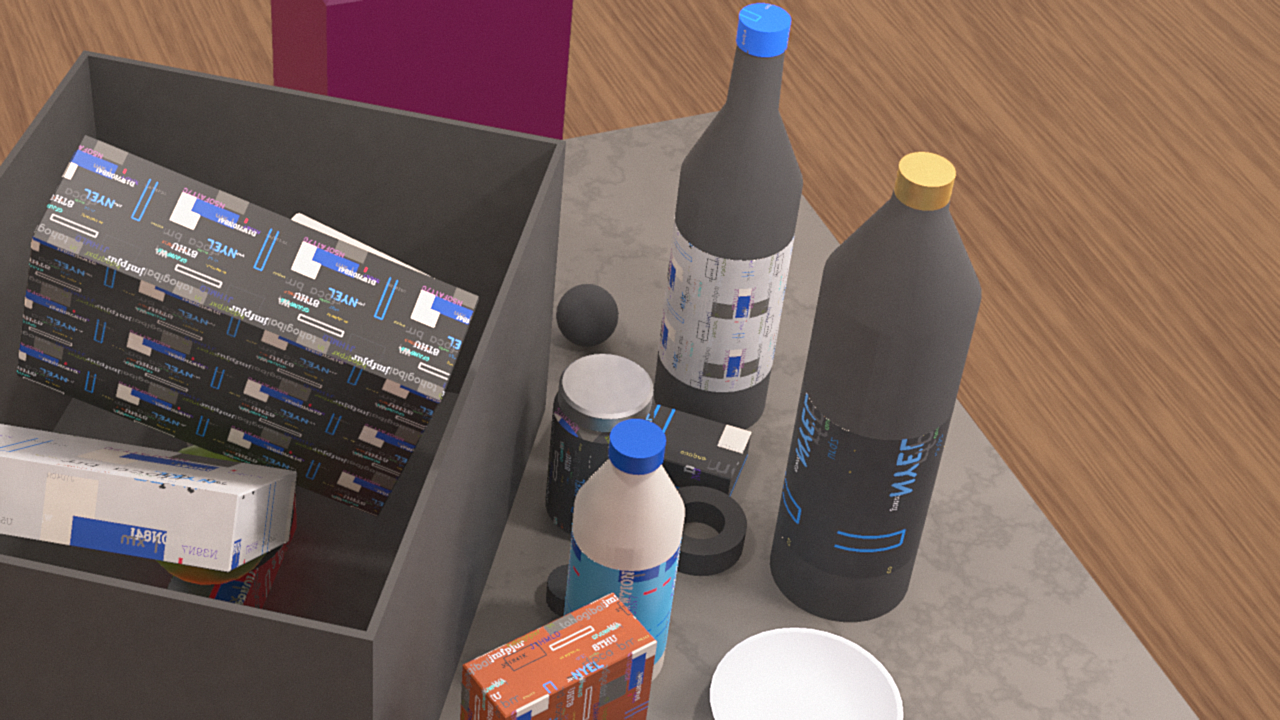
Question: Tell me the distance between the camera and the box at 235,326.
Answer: 1.03 m

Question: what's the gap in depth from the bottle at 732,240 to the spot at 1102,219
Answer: 1.76 m

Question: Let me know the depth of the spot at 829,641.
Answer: 1.26 m

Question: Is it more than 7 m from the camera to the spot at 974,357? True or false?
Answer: false

